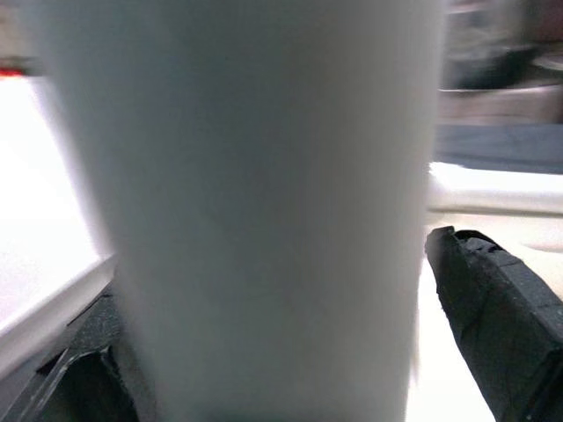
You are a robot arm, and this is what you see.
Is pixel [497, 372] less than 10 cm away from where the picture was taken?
Yep
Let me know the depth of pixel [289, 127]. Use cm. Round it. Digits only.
4
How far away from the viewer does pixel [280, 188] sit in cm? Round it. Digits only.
5
